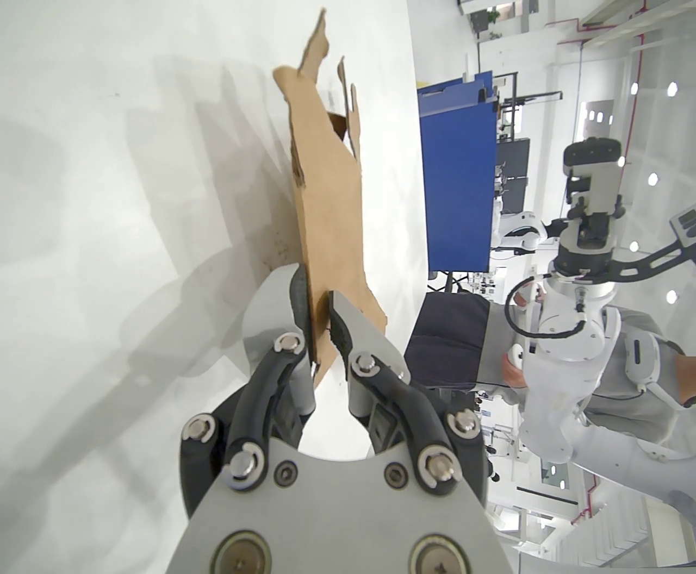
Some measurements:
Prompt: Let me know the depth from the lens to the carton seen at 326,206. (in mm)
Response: 126

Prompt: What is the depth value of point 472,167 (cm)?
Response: 86.7

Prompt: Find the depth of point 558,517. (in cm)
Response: 511.9

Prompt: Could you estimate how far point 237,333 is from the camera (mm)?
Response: 136

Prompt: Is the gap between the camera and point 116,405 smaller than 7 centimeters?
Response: nope

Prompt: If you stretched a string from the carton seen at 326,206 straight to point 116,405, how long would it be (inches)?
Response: 4.6

